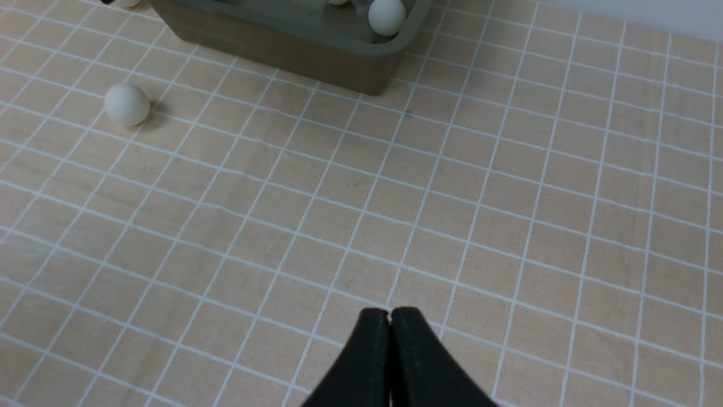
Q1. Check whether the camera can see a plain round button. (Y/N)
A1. N

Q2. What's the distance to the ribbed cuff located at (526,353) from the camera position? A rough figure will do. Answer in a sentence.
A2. I'd need a view that shows the ribbed cuff, and this one doesn't.

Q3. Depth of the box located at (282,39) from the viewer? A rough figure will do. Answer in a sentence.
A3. Its depth is about 469 millimeters.

